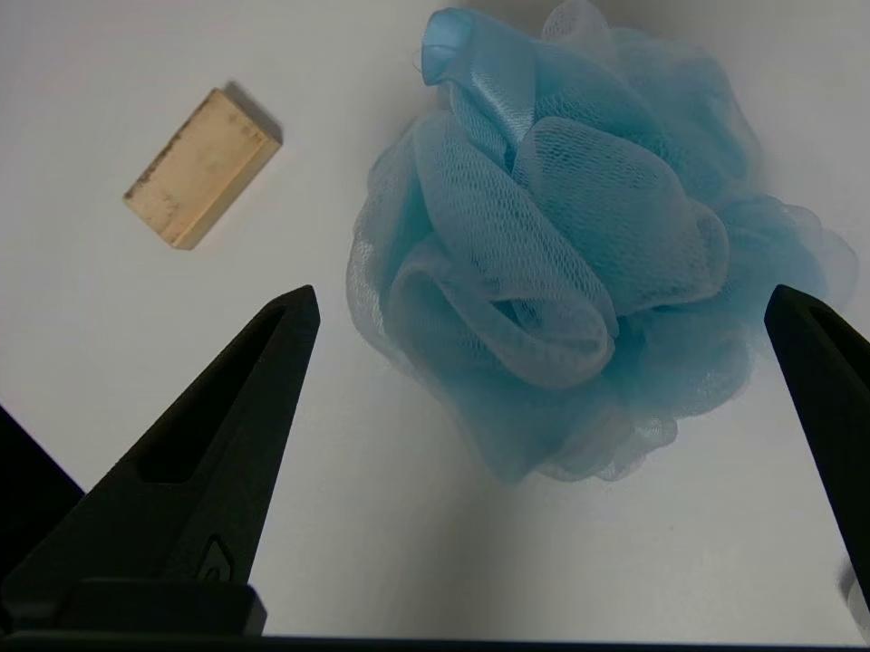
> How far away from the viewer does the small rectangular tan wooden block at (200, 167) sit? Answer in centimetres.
23.6 centimetres.
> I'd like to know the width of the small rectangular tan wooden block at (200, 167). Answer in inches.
Something like 1.3 inches.
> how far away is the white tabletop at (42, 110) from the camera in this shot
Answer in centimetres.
I'd say 25.1 centimetres.
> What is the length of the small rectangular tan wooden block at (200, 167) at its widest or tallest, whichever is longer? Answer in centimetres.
Approximately 6.8 centimetres.
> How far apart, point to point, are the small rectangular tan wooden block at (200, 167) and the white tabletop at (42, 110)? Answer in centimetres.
I get 8.3 centimetres.
